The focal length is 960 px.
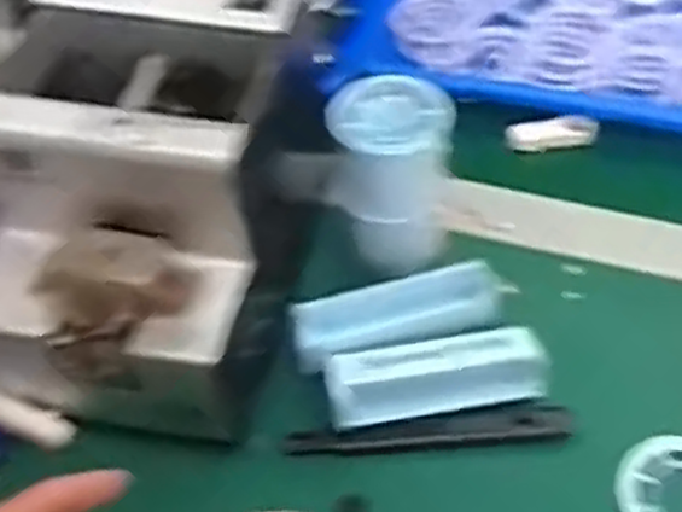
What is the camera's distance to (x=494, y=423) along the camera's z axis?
0.468 meters

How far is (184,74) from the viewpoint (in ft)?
1.533

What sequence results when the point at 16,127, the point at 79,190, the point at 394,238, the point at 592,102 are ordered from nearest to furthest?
the point at 16,127 < the point at 79,190 < the point at 394,238 < the point at 592,102

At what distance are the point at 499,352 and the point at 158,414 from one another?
16.7 centimetres

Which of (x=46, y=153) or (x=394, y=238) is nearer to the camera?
(x=46, y=153)

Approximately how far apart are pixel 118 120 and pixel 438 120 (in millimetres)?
153

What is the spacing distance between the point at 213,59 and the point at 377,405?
0.606 feet

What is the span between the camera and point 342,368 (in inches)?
18.43

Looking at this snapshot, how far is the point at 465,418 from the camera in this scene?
46.9 centimetres

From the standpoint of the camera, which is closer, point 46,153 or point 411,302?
point 46,153

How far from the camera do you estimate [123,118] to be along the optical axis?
0.410 meters

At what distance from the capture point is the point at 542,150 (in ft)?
1.955

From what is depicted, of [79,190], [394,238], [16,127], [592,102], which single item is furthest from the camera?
[592,102]

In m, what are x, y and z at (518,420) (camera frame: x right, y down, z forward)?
(0.088, 0.081, 0.468)

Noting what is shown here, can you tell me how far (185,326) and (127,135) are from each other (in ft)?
0.281

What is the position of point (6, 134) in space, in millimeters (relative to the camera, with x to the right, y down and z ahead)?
(-138, -51, 414)

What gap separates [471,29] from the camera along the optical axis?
65.1cm

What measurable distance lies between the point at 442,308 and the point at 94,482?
0.194 meters

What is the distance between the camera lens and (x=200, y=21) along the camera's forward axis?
0.452m

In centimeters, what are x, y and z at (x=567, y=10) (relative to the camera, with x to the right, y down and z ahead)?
(16.2, -17.6, 66.4)

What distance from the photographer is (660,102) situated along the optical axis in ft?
1.973

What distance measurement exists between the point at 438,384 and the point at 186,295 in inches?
5.12

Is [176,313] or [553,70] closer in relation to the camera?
[176,313]
